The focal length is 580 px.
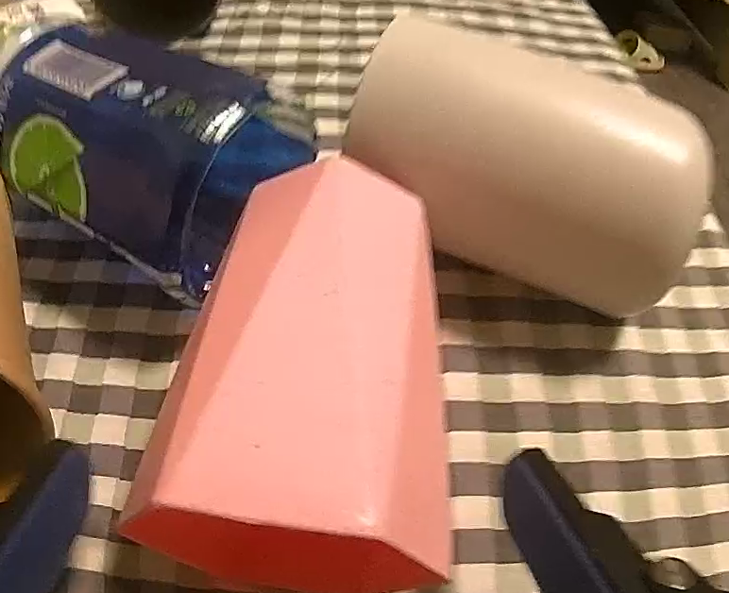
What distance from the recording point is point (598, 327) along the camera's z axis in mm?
179

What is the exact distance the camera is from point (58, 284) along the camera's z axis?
0.576 ft

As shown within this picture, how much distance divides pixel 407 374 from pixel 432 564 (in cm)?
3.6

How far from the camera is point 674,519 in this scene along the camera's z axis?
0.466 ft

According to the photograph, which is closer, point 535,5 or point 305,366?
point 305,366

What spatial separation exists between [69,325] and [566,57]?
267 millimetres

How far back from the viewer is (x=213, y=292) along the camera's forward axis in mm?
122

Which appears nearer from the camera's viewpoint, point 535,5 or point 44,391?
point 44,391

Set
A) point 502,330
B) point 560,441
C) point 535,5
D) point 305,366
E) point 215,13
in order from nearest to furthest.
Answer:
point 305,366 → point 560,441 → point 502,330 → point 215,13 → point 535,5

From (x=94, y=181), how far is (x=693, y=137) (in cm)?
16.5

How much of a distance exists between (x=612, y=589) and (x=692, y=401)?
0.118 metres

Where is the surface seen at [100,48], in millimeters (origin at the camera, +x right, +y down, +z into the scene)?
(-77, -74, 149)

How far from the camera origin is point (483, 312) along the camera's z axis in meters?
0.180

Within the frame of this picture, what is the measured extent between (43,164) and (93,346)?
0.057 m

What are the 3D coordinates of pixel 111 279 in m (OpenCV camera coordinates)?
(-0.083, -0.006, 0.179)

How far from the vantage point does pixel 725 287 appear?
7.58 inches

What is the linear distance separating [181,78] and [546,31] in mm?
233

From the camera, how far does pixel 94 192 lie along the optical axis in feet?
0.455

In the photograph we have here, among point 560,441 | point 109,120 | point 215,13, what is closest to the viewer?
point 109,120

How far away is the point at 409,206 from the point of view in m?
0.146

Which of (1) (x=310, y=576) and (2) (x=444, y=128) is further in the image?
(2) (x=444, y=128)

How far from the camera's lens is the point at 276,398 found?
0.319ft

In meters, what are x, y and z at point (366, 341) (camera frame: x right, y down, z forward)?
(0.000, 0.008, 0.109)
